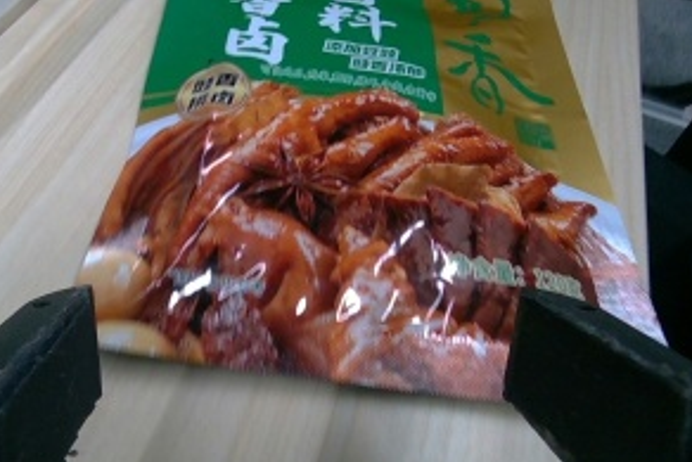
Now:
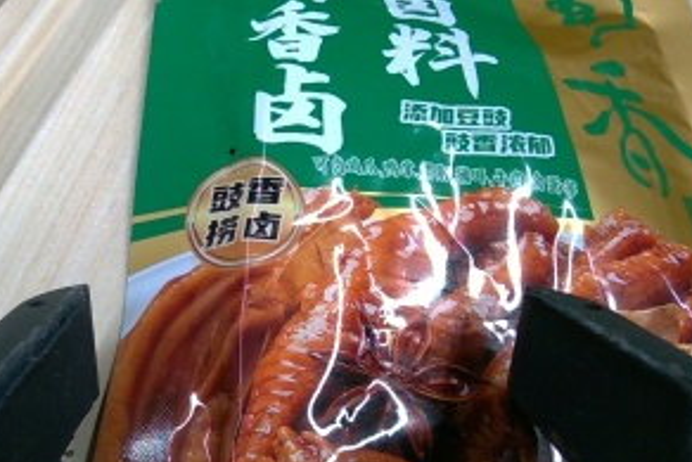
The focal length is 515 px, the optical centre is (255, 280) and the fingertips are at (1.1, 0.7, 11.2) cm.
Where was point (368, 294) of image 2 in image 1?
[286, 136]
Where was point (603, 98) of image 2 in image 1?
[468, 54]
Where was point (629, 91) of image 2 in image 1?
[490, 53]
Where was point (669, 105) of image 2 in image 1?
[519, 65]
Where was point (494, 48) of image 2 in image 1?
[396, 18]
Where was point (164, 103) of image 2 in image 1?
[171, 32]
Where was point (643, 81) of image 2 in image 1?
[503, 49]
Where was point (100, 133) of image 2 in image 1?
[127, 50]
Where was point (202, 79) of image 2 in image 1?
[197, 20]
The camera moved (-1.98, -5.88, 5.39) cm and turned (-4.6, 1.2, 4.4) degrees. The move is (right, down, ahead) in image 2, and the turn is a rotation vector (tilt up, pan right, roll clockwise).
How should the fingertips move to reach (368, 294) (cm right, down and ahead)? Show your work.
Match in image 1: (286, 136)
Lens distortion: small
Corrected for the turn = (286, 136) rotated by (4.6, -1.2, -4.4) degrees = (263, 89)
Disparity in y = 89 - 294 = -205 px
Pixels from centre = 89 - 280 = -191 px
Depth = (focal length * move down - pixels from centre * move ahead) / disparity = (515 * (-5.88) - (-191) * 5.39) / (-205) = (-3028.2 - (-1029.49)) / (-205) = -1998.71 / (-205) = 9.7 cm
Right of the camera = (x - centre x) * depth / focal length = (368 - 255) * 9.7 / 515 = 2.1 cm
Down from the camera = (y - centre y) * depth / focal length = (294 - 280) * 9.7 / 515 = 0.3 cm
Offset = (right, down, depth) - fingertips = (2.1, 0.3, 9.7) - (1.1, 0.7, 11.2) = (1.0, -0.4, -1.5) cm
Between the fingers? yes
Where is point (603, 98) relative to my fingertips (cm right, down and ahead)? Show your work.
Match in image 1: (468, 54)
Lens distortion: small
Corrected for the turn = (468, 54) rotated by (4.6, -1.2, -4.4) degrees = (444, -11)
Disparity in x = 444 - 603 = -159 px
Pixels from centre = 444 - 255 = 189 px
Depth = (focal length * move right - pixels from centre * move ahead) / disparity = (515 * (-1.98) - 189 * 5.39) / (-159) = (-1019.7 - 1018.71) / (-159) = -2038.41 / (-159) = 12.8 cm
Right of the camera = (x - centre x) * depth / focal length = (603 - 255) * 12.8 / 515 = 8.6 cm
Down from the camera = (y - centre y) * depth / focal length = (98 - 280) * 12.8 / 515 = -4.5 cm
Offset = (right, down, depth) - fingertips = (8.6, -4.5, 12.8) - (1.1, 0.7, 11.2) = (7.5, -5.2, 1.6) cm
Between the fingers? no
